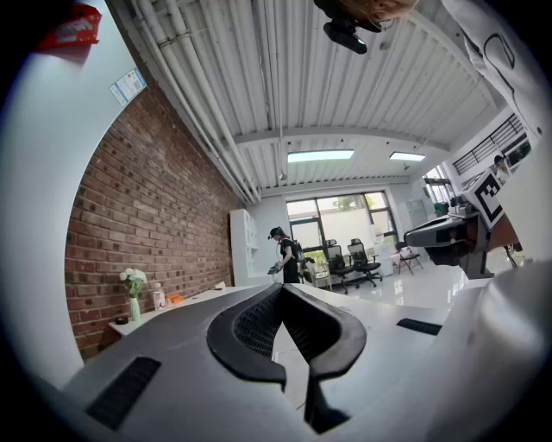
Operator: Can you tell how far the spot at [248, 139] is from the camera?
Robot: approx. 1.79 m
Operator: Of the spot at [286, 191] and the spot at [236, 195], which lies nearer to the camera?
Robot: the spot at [236, 195]
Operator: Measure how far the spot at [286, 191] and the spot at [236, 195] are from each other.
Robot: approx. 1.35 m
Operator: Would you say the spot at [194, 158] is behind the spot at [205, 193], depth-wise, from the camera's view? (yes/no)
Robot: no
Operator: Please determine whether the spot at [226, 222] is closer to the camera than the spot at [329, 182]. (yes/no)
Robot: yes
